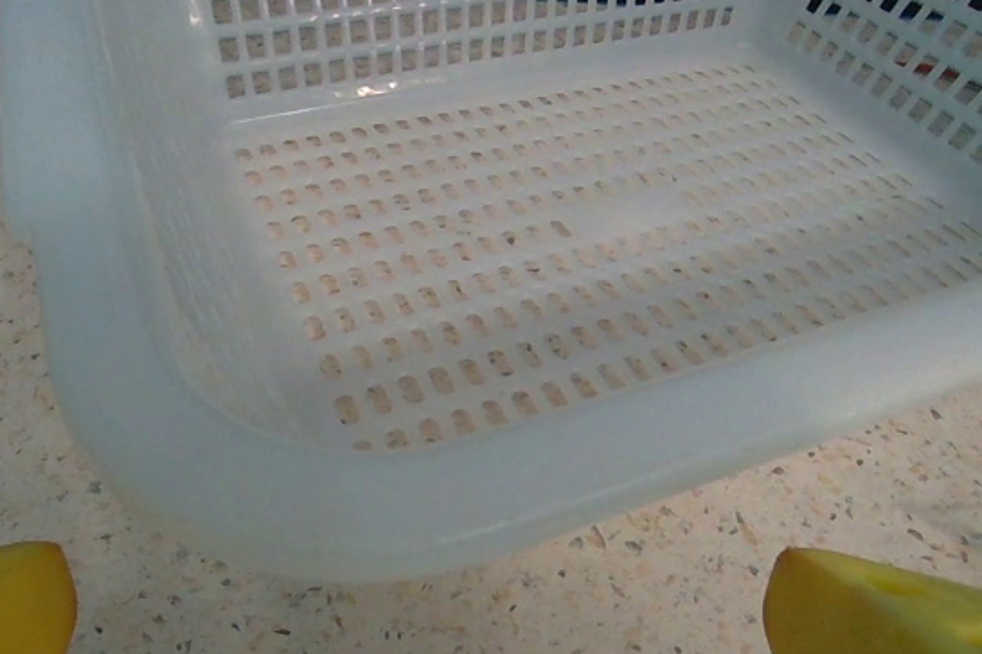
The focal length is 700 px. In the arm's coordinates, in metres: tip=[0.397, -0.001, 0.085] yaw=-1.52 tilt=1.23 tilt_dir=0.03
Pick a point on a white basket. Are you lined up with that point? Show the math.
White basket: pixel (464, 227)
Going straight down, the gripper lands at: (415, 586)
Error right in the picture ≈ 0.021 m
Error up in the picture ≈ 0.158 m
Picture right, in the arm's axes = (cos(yaw), sin(yaw)) = (cos(-1.52), sin(-1.52)) = (0.051, -0.999)
Picture up, in the arm's axes = (-sin(yaw), cos(yaw)) = (0.999, 0.051)
Move = error right × picture right + error up × picture up = 0.021 × (0.051, -0.999) + 0.158 × (0.999, 0.051) = (0.159, -0.013) m
Goal = tip + move = (0.397, -0.001) + (0.159, -0.013) = (0.556, -0.014) m
Distance to move = √(0.159² + (-0.013)²) = 0.160 m
Lined up (within 0.02 m)? 0.160 ≥ 0.02, so no
